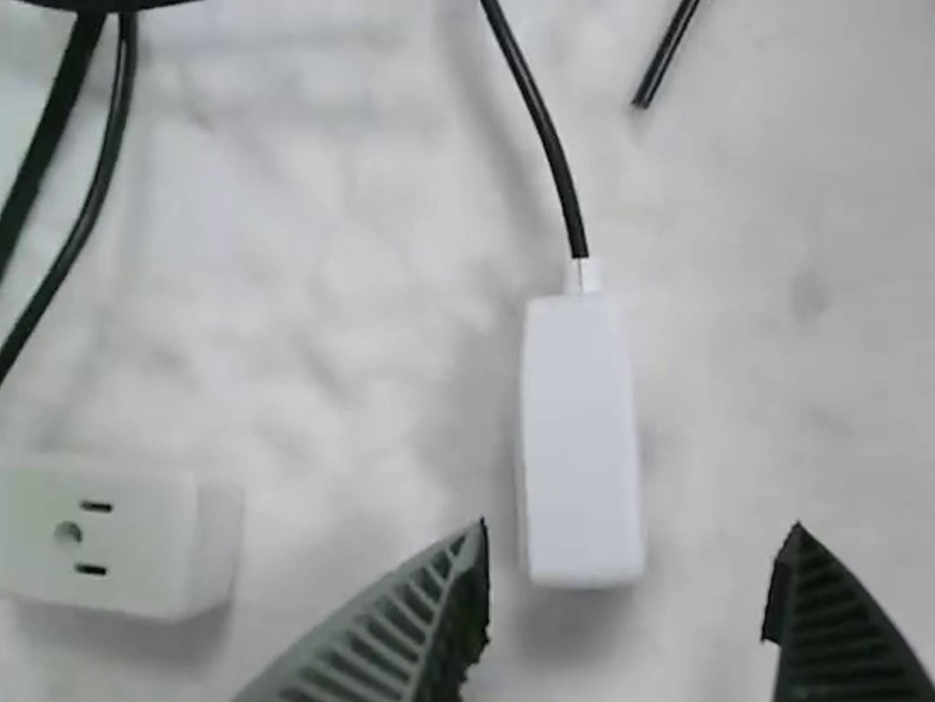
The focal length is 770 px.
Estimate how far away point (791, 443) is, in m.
0.159
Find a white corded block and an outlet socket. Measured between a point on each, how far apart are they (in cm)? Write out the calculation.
White corded block: pixel (581, 442), depth ≈ 13.7 cm
Outlet socket: pixel (101, 535), depth ≈ 15.5 cm
Difference in the image plane ≈ 9.7 cm
Depth difference = 15.5 - 13.7 = 1.8 cm
Total distance = √(difference in the image plane² + depth difference²) = √(9.7² + 1.8²) = 9.9 cm
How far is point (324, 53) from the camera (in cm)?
17.8
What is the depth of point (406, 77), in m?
0.175
